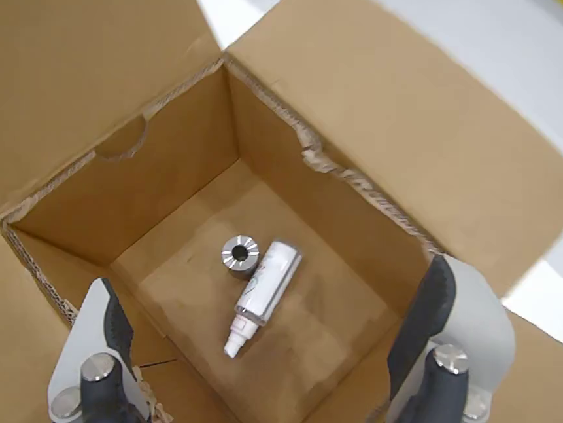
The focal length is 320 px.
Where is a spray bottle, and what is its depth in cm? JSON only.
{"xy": [265, 285], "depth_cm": 33.6}
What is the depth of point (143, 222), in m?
0.37
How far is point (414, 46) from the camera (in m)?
0.26
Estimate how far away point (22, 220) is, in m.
0.24
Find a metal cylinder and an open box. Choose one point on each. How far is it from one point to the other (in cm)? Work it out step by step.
Metal cylinder: pixel (238, 255), depth: about 34.4 cm
Open box: pixel (397, 116), depth: about 25.2 cm
Offset across the image: about 18.2 cm
Depth offset = 34.4 - 25.2 = 9.2 cm
Distance = sqrt(offset across the image^2 + depth offset^2) = sqrt(18.2^2 + 9.2^2) = 20.4 cm
